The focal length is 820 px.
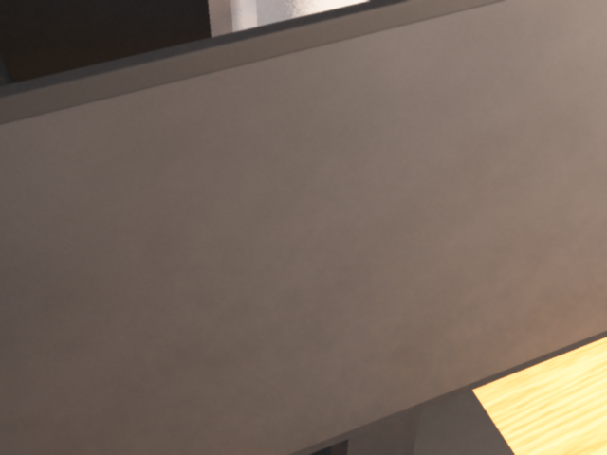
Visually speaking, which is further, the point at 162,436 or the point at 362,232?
the point at 162,436

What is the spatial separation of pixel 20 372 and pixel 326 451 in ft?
1.094

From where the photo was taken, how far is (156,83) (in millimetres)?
281

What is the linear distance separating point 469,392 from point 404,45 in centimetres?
42.3

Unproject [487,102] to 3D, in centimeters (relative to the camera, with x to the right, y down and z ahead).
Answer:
(8.0, -5.4, 35.6)

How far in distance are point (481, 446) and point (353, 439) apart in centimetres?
14.1

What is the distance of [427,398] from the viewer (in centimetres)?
52.8

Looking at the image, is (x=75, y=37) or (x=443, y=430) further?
(x=75, y=37)

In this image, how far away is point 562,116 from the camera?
384 millimetres

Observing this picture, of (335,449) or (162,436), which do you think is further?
(335,449)

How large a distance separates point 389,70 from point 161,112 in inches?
3.57

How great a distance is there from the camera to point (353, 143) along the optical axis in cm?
33.9

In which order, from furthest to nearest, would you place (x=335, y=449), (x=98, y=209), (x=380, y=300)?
1. (x=335, y=449)
2. (x=380, y=300)
3. (x=98, y=209)

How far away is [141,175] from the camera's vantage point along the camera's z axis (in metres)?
0.305

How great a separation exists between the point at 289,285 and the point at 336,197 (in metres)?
0.054

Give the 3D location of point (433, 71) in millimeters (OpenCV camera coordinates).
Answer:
(52, -62, 330)

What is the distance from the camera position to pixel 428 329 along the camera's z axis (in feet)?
1.537

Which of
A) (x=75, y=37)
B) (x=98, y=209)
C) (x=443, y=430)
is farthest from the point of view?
(x=75, y=37)

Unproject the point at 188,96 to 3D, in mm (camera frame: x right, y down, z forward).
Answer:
(-40, -46, 289)

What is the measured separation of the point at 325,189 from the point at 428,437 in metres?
0.354

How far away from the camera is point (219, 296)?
1.221ft

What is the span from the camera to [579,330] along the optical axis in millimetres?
550

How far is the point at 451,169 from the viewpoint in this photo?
1.238 ft
